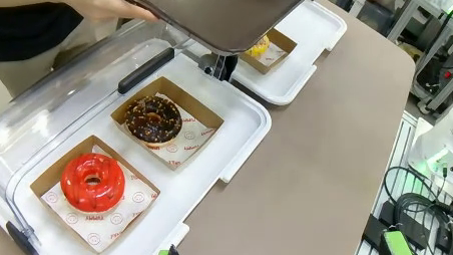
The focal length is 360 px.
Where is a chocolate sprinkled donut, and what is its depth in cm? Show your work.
Location: (153, 118)
Edge pixels: (125, 120), (181, 120)
Span in the image = 181 - 125 = 56 px
Physical span: about 9.3 cm
Distance from the camera = focal length * physical span / span in the image = 360 * 9.3 / 56 = 59.8 cm
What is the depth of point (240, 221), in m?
0.55
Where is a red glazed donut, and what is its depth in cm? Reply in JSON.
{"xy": [93, 177], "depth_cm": 47.9}
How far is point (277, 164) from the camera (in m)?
0.64
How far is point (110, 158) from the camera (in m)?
0.50
